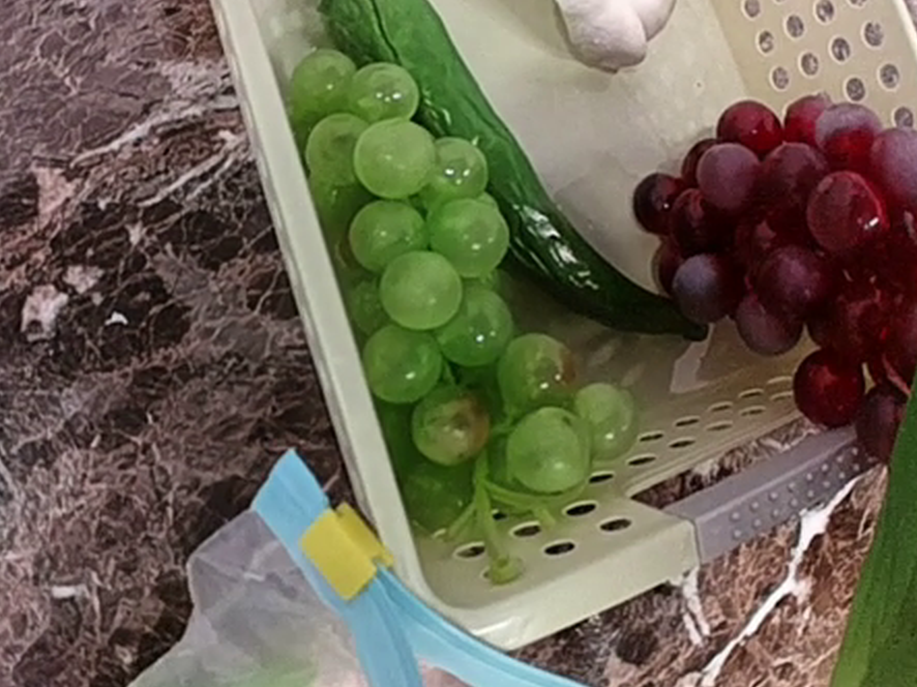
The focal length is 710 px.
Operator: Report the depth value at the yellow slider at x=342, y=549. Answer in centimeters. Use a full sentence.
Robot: The camera sees the yellow slider at x=342, y=549 at a depth of 11.9 centimeters.
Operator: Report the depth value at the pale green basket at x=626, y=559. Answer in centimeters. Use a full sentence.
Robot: The camera sees the pale green basket at x=626, y=559 at a depth of 13.4 centimeters.
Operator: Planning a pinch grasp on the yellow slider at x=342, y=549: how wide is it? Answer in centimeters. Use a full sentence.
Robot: The width across the yellow slider at x=342, y=549 works out to 1.1 centimeters.
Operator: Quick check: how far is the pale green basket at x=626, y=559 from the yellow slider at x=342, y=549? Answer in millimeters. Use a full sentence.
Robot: The estimated distance from the yellow slider at x=342, y=549 to the pale green basket at x=626, y=559 is 59 millimeters.
